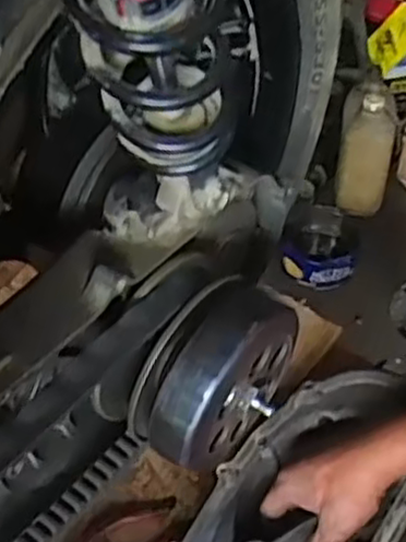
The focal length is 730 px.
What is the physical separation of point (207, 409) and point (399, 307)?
108.5 cm

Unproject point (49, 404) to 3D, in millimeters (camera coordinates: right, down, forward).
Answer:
(-76, 67, 362)

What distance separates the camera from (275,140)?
2.243 ft

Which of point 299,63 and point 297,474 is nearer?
point 297,474

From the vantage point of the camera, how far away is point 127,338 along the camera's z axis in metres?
0.391

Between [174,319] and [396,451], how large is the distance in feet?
0.719

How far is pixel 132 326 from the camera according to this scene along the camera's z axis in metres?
0.394

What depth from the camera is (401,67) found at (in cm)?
210.1

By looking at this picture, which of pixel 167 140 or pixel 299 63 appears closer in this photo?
pixel 167 140

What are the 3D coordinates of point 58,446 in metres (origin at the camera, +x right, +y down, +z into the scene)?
(-0.096, 0.116, 0.478)

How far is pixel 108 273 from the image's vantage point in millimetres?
393

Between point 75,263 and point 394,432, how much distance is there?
0.269m

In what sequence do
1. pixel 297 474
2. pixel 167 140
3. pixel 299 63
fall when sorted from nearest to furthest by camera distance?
pixel 167 140, pixel 297 474, pixel 299 63

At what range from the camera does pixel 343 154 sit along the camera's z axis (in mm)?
1806

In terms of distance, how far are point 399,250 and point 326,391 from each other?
1283mm

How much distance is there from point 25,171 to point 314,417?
12.10 inches

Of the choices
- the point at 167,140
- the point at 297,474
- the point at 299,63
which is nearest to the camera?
the point at 167,140

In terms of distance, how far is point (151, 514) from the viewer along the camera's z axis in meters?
0.640

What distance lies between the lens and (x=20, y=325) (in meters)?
0.382

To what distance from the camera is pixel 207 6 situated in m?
0.332

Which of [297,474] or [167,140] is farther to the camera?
[297,474]

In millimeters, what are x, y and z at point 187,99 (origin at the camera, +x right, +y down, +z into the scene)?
(-6, -72, 344)

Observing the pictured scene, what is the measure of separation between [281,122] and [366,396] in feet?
0.815
